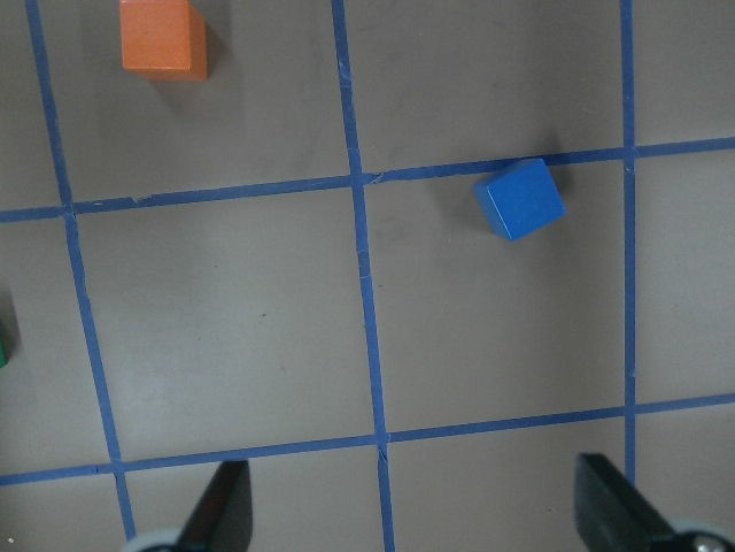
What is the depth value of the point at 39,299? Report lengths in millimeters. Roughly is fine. 461 mm
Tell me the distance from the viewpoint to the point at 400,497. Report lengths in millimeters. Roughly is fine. 515 mm
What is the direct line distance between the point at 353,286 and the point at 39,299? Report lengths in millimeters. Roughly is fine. 272 mm
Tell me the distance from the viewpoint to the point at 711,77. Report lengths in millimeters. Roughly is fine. 452 mm
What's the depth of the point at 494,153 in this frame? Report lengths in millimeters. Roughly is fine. 457 mm
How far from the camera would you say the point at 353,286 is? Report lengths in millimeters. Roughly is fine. 473 mm
